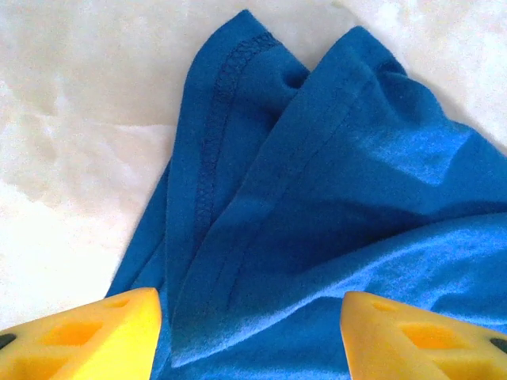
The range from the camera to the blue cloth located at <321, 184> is 0.119 m.
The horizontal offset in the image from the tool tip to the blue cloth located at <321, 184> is 0.027 m right.
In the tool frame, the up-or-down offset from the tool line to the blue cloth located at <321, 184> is 0.023 m up.
